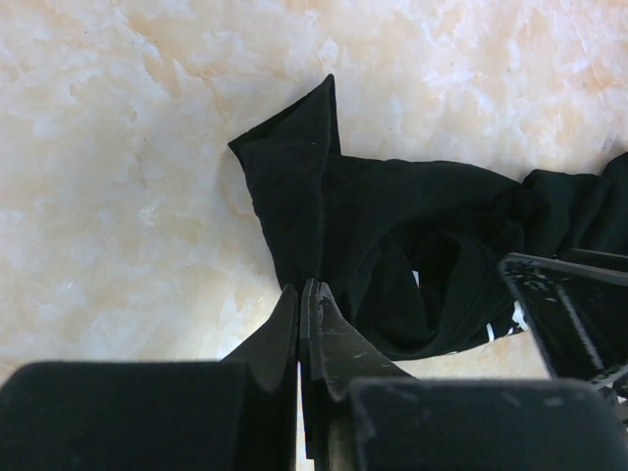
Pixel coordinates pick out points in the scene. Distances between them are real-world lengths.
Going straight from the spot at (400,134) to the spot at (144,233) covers 19.4 centimeters.
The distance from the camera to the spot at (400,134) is 31.9 centimeters.
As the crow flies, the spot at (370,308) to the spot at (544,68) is 28.3 centimeters.
